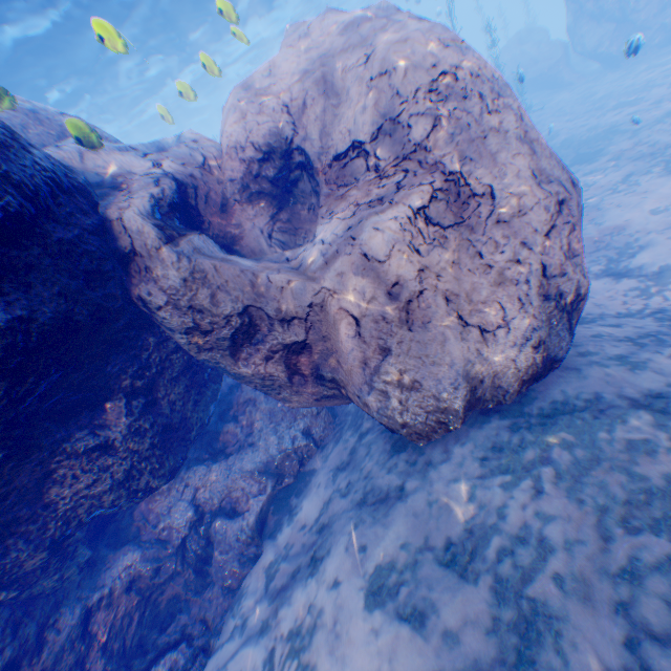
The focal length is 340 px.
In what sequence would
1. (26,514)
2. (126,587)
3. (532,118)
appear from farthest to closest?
1. (532,118)
2. (126,587)
3. (26,514)

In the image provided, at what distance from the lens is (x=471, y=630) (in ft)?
8.68

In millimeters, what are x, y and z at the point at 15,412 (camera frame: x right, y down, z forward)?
(-3278, 789, 3434)

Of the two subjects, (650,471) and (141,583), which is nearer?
(650,471)

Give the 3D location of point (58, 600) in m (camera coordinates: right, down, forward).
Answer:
(-3.94, 3.76, 4.76)

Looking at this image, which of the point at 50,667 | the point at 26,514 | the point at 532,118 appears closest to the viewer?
the point at 26,514

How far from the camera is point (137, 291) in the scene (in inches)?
176

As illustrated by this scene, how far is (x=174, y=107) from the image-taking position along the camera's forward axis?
113 ft

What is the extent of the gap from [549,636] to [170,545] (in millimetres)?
5814

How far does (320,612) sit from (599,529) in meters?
2.83

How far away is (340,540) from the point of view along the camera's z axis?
4.15m

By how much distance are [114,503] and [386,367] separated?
14.1 feet

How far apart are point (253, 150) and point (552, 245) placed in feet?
15.1

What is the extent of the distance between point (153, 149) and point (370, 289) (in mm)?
5032

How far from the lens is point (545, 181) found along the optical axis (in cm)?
441

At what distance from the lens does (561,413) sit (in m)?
3.93

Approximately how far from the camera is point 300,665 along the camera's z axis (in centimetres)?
333

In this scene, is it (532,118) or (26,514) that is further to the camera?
(532,118)

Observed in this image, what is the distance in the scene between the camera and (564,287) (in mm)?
4238

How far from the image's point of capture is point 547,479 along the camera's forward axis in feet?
11.0

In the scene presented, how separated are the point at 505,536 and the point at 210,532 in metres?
5.12

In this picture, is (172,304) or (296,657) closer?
(296,657)

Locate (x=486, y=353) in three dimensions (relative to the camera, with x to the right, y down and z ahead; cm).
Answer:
(189, 23, 419)
